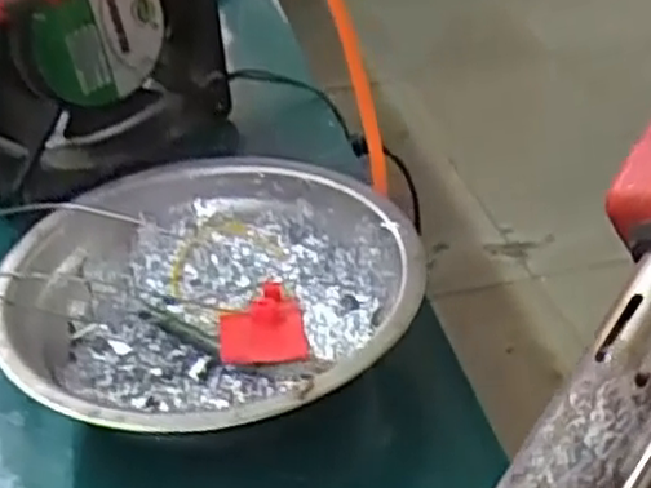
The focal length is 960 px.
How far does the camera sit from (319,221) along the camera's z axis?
1.119ft

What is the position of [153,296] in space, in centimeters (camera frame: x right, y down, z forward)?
(-6.1, 1.8, 34.0)

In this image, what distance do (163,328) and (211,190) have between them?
5.9 cm

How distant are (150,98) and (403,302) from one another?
224 millimetres

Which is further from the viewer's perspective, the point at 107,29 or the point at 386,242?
the point at 107,29

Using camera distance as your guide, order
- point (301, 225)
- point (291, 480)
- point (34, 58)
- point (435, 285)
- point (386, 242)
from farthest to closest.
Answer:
point (435, 285) > point (34, 58) > point (301, 225) > point (386, 242) > point (291, 480)

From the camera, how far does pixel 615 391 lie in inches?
5.46

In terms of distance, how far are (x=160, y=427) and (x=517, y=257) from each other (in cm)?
142.6

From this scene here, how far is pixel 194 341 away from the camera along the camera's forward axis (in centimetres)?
31.3

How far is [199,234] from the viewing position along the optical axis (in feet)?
1.154

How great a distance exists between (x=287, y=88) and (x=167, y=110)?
61 millimetres

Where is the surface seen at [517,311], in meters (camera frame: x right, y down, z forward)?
(0.302, 0.107, 1.505)

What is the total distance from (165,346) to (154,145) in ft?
0.576

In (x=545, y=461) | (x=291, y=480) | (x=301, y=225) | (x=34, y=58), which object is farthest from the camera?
(x=34, y=58)

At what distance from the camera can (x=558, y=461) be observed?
136mm

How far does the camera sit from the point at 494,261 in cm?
161.2

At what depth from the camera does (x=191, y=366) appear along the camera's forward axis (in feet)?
1.006

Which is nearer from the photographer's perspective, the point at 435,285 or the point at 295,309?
the point at 295,309

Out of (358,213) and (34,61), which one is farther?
(34,61)

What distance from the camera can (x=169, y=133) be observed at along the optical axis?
462 millimetres

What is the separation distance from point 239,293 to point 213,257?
0.021 m

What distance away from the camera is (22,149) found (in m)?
0.420

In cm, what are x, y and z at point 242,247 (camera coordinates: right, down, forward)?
(-3.0, 0.1, 35.1)
